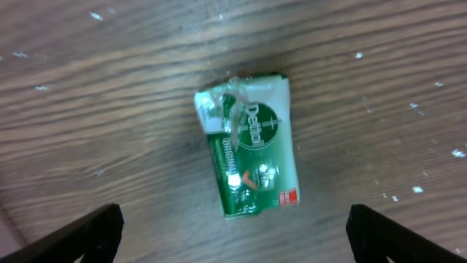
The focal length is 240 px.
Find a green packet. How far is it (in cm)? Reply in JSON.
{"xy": [244, 107], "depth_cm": 13.6}
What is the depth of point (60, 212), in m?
0.193
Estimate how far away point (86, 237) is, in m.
0.075
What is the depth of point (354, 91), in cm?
16.0
